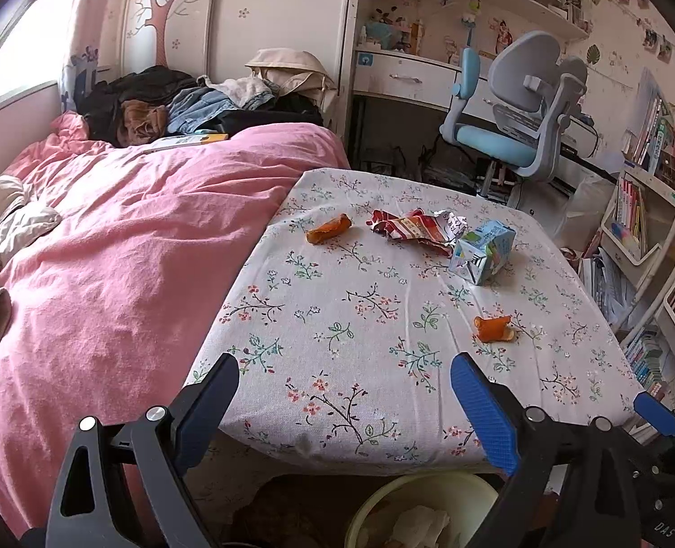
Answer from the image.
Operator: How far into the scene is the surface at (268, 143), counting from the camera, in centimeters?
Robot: Approx. 52.4 cm
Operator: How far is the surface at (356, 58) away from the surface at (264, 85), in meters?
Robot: Approx. 0.410 m
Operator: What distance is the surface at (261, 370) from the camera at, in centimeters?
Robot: Approx. 18.8 cm
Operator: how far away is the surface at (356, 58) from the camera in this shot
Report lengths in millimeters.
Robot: Approx. 863 mm
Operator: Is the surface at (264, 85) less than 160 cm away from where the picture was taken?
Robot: Yes
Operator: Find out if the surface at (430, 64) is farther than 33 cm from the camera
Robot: Yes
